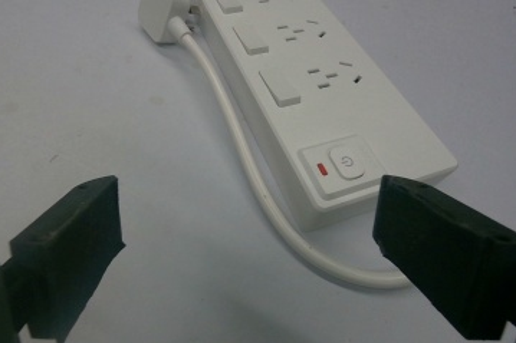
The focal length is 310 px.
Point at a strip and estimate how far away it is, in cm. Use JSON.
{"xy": [315, 92], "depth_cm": 17.9}
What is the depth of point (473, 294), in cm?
6.5
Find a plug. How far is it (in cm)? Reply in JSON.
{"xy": [161, 17], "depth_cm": 21.1}
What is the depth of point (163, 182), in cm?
17.0
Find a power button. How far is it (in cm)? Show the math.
Location: (344, 162)
Endpoints: (334, 165), (360, 159)
Size in the image = √((360 - 334)² + (165 - 159)²) = 27 px
True size ≈ 1.4 cm
Distance = focal length · true size / size in the image = 310 · 1.4 / 27 = 16.1 cm
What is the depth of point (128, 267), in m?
0.145
